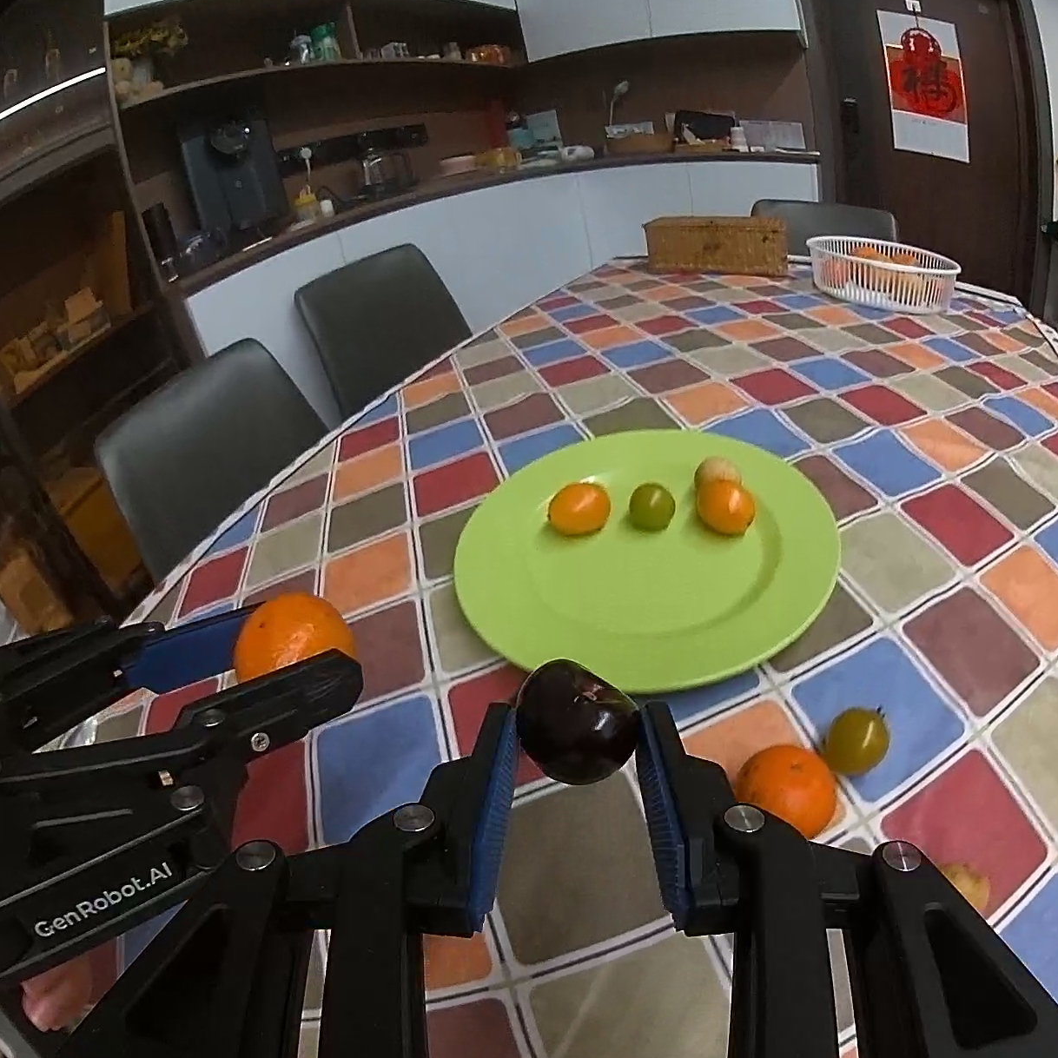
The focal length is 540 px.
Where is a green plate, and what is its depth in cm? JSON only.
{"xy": [677, 607], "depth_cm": 27.4}
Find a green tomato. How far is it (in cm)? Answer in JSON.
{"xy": [653, 505], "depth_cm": 31.1}
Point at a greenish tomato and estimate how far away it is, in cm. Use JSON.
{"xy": [856, 741], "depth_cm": 18.6}
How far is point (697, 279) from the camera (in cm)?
80.2
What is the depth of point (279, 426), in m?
0.79
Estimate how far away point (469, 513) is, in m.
0.38
